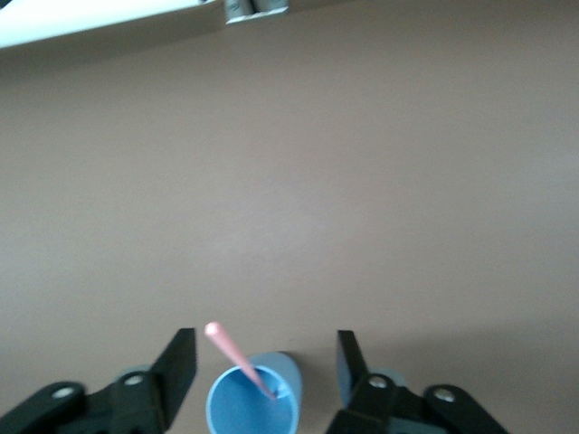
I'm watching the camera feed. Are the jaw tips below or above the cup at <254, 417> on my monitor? above
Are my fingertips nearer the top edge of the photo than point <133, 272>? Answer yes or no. no
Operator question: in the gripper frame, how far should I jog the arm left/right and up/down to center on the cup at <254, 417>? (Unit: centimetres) 2.3 centimetres to the left; 15.0 centimetres down
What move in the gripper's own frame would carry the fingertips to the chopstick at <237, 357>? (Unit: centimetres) 2.5 centimetres to the left; 4.0 centimetres down; 6.4 centimetres forward
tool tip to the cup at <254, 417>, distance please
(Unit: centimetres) 21.6 centimetres
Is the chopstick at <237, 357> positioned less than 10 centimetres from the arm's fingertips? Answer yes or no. yes
